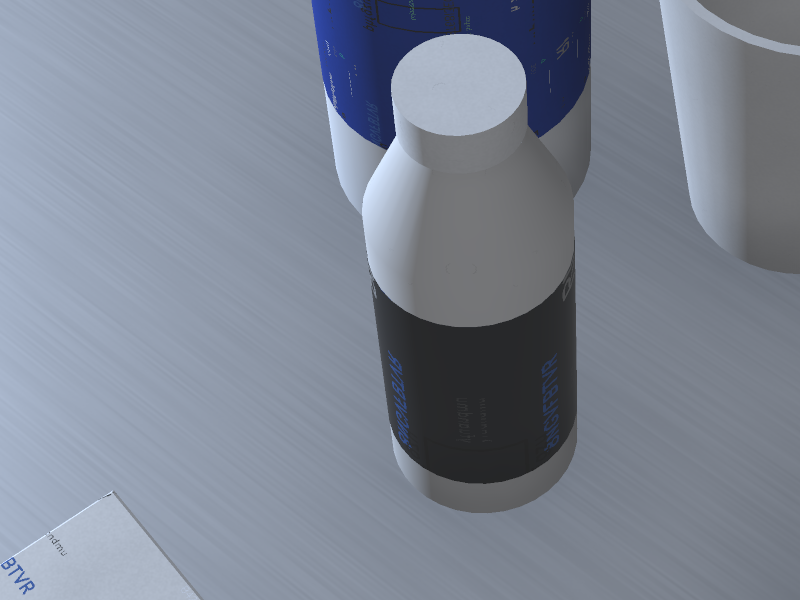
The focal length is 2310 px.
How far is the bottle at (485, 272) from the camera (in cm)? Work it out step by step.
Physical size ≈ 4.9 cm
Endpoints: (370, 276), (574, 270)
Apparent size = √((574 - 370)² + (276 - 270)²) = 204 px
Depth = focal length × physical size / apparent size = 2310 × 4.9 / 204 = 55.5 cm
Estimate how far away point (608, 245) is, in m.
0.660
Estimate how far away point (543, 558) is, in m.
0.602
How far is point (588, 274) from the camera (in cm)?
65.5
